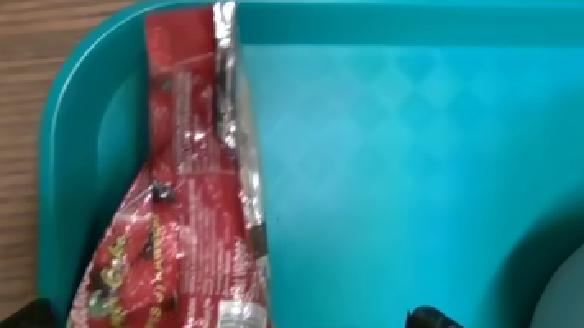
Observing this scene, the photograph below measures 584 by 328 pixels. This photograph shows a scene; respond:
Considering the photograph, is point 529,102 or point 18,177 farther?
point 529,102

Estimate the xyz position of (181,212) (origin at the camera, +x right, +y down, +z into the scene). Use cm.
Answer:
(-3.4, 1.5, 16.0)

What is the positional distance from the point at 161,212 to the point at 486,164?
11.3cm

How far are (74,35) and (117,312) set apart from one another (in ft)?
0.303

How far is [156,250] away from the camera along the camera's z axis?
16.3 centimetres

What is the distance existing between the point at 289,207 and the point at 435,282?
0.186 ft

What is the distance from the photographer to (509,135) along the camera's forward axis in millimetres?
195

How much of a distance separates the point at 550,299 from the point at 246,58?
12.9cm

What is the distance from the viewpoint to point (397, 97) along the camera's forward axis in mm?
188

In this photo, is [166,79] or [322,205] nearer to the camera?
[166,79]

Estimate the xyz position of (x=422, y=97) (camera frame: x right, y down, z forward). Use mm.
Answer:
(45, -23, 190)

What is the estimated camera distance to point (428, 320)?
91 mm

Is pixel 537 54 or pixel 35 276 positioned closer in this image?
pixel 35 276

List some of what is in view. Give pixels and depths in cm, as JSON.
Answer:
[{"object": "crinkled red snack wrapper", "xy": [177, 273], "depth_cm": 16.4}]

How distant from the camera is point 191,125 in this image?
0.148 m

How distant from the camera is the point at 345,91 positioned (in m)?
0.185

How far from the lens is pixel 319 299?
0.183 m

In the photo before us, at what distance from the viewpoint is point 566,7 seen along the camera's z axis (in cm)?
18.4
